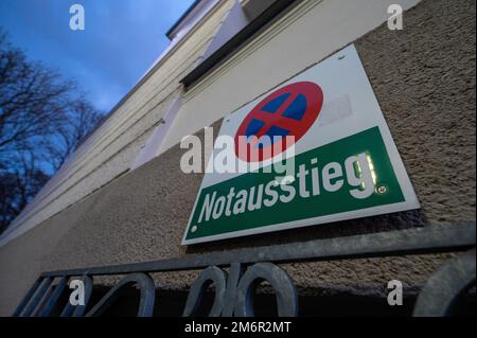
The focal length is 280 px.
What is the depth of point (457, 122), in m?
0.453
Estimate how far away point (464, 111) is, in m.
0.453
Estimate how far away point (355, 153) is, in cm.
51.5
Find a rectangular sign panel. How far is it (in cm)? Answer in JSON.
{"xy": [303, 158], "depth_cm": 58.8}
